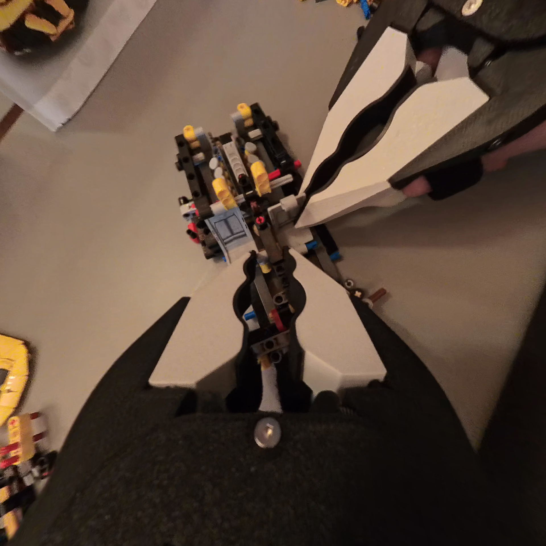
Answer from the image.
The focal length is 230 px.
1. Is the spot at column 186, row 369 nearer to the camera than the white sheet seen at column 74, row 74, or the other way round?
the spot at column 186, row 369
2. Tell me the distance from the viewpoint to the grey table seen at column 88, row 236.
approx. 8.2 inches
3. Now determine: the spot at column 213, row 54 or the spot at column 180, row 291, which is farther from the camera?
the spot at column 213, row 54
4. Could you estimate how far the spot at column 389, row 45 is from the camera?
approx. 4.2 inches
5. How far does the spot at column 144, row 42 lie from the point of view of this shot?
approx. 9.9 inches
